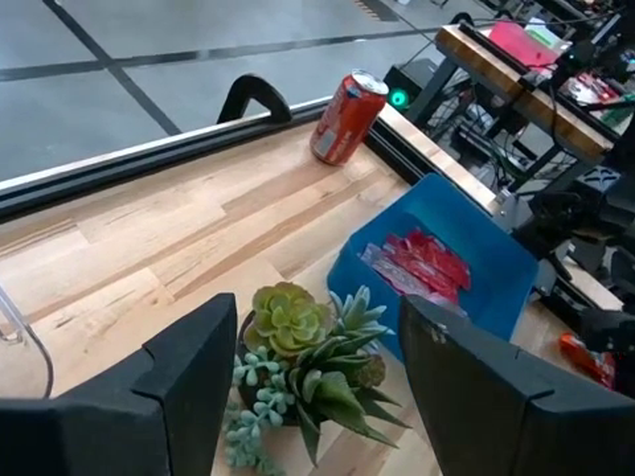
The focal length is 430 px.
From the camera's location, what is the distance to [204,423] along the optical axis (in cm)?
7.5

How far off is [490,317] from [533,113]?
4.042 ft

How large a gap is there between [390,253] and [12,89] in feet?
5.851

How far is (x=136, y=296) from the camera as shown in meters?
0.357

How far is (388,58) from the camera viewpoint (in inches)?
145.79

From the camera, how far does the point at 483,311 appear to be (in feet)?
1.847

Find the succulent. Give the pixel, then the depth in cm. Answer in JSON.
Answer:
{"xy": [312, 351], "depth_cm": 30.3}

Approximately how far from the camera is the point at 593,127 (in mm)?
1506

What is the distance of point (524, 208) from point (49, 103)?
5.781ft

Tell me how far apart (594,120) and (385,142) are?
1.159 meters

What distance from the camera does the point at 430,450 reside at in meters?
0.399

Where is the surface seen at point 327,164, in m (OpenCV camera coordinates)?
(0.013, -0.106, 0.625)

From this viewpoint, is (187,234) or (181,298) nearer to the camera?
(181,298)

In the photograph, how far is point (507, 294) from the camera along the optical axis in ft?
1.826

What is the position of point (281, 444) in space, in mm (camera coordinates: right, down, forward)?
(-29, 165, 337)

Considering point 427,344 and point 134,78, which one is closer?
point 427,344

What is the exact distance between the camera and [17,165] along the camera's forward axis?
1.389m
